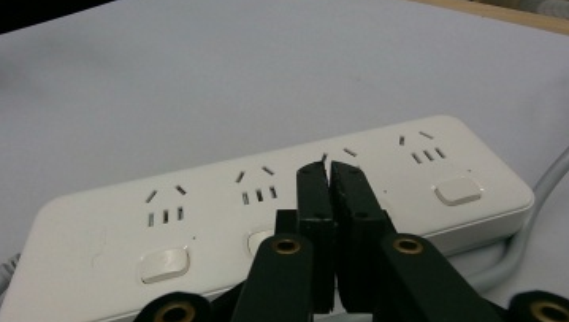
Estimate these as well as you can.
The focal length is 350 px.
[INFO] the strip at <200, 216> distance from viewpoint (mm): 148
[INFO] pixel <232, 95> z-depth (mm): 270
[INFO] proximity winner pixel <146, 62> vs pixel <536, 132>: pixel <536, 132>
